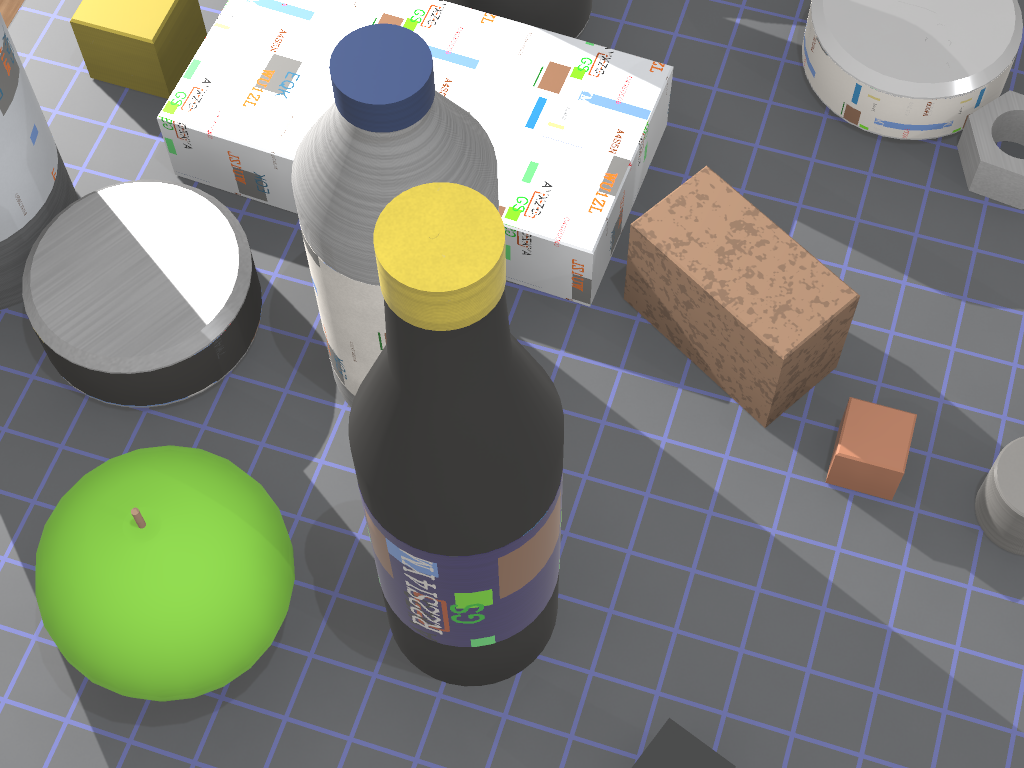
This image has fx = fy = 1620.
(1) What is the true 3D distance from the bottle at (458, 447) to the block at (139, 41)?
A. 14.8 cm
B. 31.0 cm
C. 7.1 cm
D. 64.9 cm
Solution: B.
(2) What depth would a depth sensor at the camera report for the block at (139, 41)?
A. 46.2 cm
B. 65.1 cm
Solution: B.
(3) What's the z-distance of the box at (737, 295) from the camera?
A. 212.6 cm
B. 110.1 cm
C. 57.0 cm
Solution: C.
(4) Which is farther away in this picture, the point at (140, 69) or the bottle at (458, 447)?
A. the bottle at (458, 447)
B. the point at (140, 69)
Solution: B.
(5) What's the spatial distance between the box at (737, 295) and the point at (140, 69)?
A. 50.3 cm
B. 27.0 cm
Solution: B.
(6) distance from camera to the point at (789, 337)?
A. 56.2 cm
B. 28.1 cm
C. 112.3 cm
D. 14.0 cm
Solution: A.
(7) How far off is the point at (638, 497) from the point at (485, 118)?
A. 25.9 cm
B. 5.9 cm
C. 9.7 cm
D. 15.8 cm
Solution: D.
